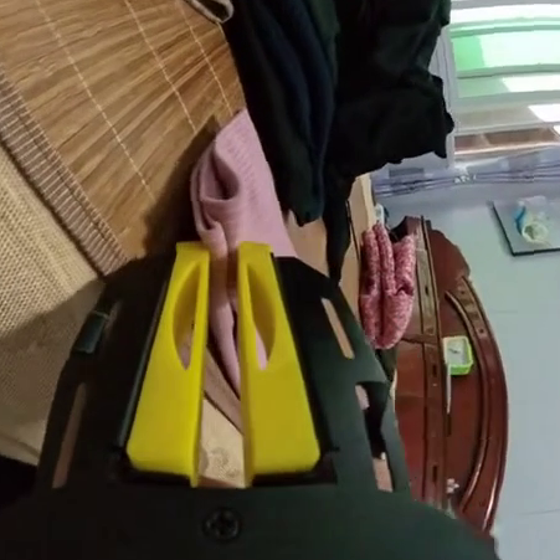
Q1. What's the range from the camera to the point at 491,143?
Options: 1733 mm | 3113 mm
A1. 3113 mm

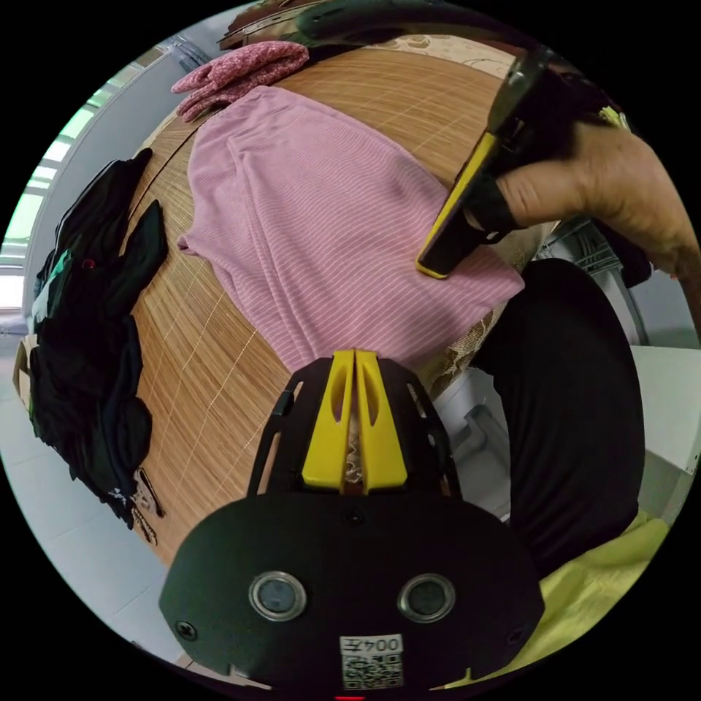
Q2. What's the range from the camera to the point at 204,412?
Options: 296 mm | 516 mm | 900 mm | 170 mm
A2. 296 mm

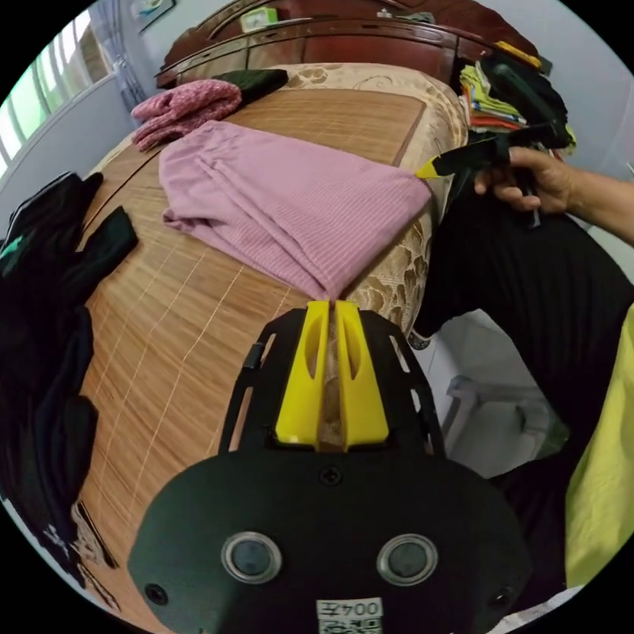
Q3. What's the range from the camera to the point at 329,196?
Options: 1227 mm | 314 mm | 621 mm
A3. 314 mm

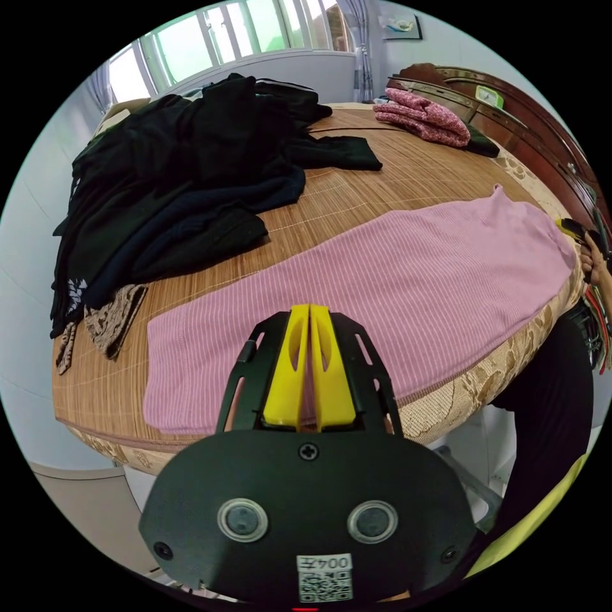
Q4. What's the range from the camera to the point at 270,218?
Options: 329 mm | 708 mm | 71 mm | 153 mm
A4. 329 mm

